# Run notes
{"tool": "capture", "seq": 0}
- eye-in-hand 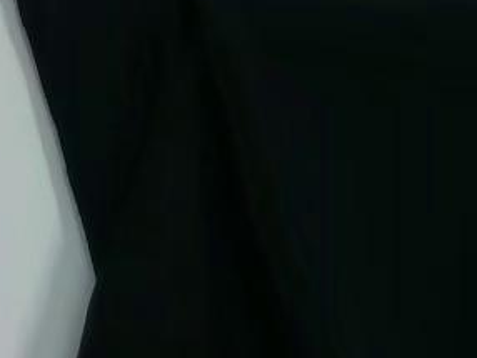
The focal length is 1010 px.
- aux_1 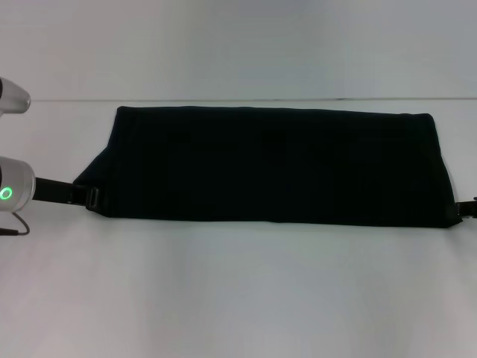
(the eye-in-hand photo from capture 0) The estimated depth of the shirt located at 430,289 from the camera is 26.8 cm.
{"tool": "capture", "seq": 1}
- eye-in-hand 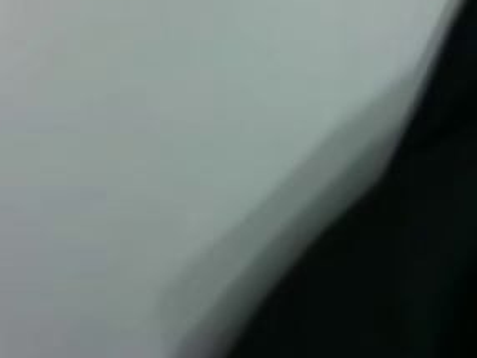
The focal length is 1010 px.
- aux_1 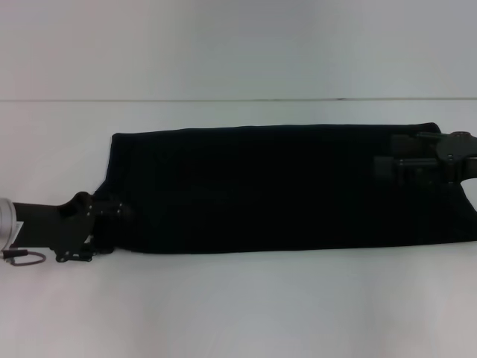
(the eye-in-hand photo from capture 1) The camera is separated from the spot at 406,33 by 22.4 cm.
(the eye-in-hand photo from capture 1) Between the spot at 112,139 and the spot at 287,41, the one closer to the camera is the spot at 112,139.
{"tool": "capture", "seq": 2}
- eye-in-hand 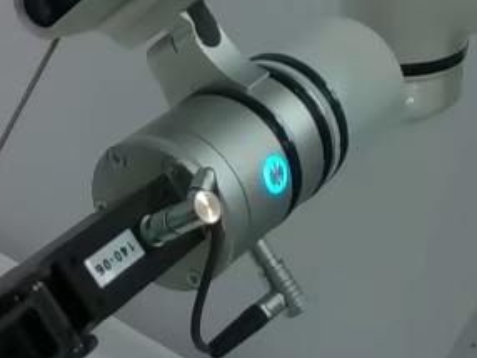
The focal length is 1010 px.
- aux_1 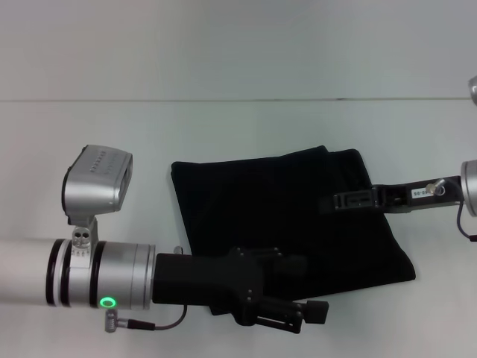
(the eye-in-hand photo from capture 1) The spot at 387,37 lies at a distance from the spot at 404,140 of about 2.3 cm.
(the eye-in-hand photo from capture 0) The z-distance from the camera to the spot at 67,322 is 23.7 cm.
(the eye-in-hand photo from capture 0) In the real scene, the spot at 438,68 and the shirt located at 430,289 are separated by 8.0 cm, point to point.
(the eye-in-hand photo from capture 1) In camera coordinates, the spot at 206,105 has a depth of 17.8 cm.
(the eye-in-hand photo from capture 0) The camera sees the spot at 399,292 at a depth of 26.3 cm.
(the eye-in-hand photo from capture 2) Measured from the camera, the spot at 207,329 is 78.4 cm away.
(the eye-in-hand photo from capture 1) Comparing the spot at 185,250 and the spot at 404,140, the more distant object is the spot at 404,140.
